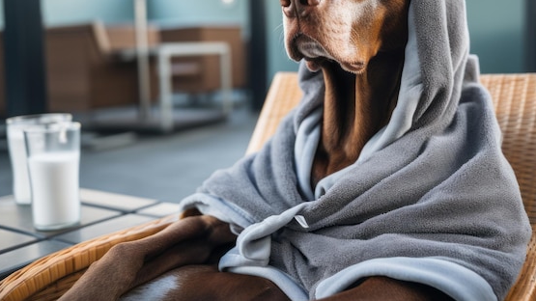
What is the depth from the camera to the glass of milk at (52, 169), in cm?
143.1
